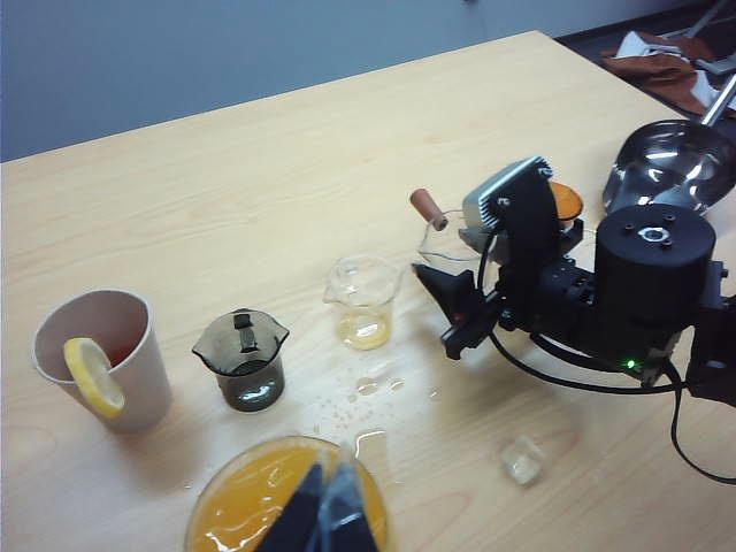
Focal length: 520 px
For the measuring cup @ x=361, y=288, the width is 64 millimetres.
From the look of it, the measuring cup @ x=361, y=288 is 501 millimetres from the camera.
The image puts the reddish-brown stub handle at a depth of 496 millimetres.
